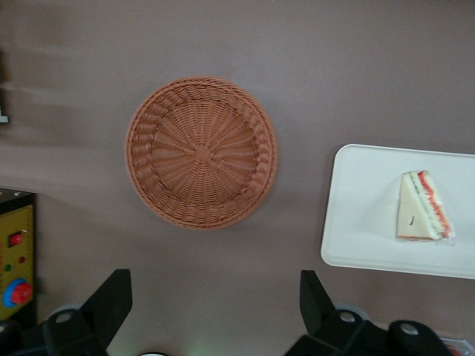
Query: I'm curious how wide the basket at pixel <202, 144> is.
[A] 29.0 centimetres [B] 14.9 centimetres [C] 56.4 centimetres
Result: [A] 29.0 centimetres
